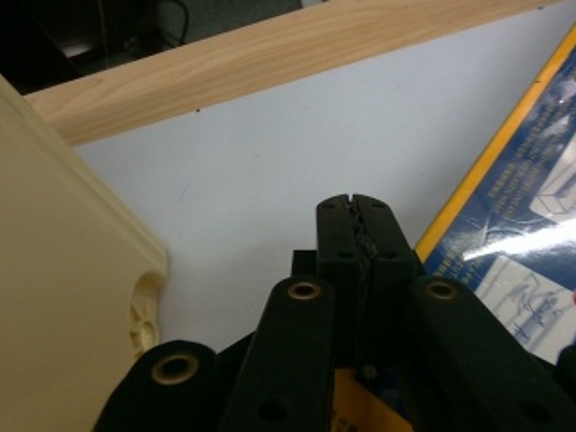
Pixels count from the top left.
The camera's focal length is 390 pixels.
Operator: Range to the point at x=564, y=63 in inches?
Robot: 6 in
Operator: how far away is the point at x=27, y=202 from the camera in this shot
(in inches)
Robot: 4 in
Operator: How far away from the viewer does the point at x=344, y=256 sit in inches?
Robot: 3 in
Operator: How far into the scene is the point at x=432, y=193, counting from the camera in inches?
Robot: 6 in
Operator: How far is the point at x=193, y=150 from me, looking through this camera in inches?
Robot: 8 in
